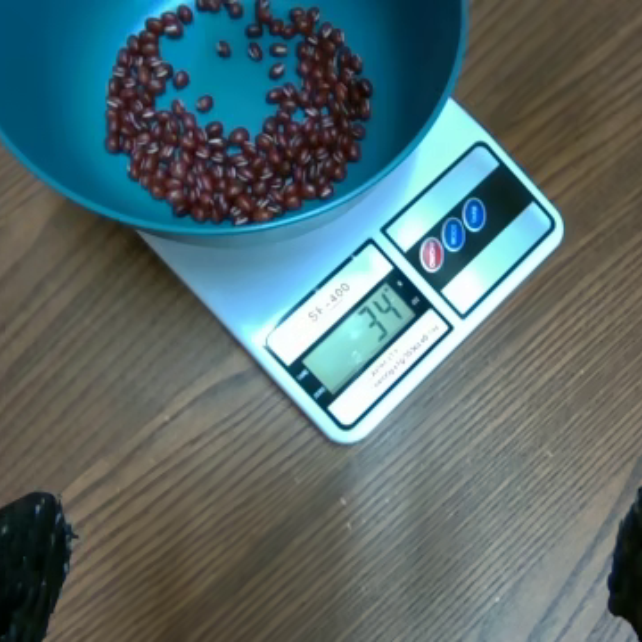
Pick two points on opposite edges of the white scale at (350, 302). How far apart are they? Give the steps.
Physical span ≈ 15.1 cm
Opposite edges: (244, 345), (480, 127)
Span in the image = √((480 − 244)² + (345 − 127)²) = 321 px
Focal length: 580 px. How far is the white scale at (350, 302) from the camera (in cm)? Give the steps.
Depth = focal length × physical span / span in the image = 580 × 15.1 / 321 = 27.3 cm
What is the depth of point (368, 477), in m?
0.262
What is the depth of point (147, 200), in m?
0.235
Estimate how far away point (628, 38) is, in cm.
31.7
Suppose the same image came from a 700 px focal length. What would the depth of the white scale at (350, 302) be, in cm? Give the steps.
Depth = focal length × physical span / span in the image = 700 × 15.1 / 321 = 32.9 cm
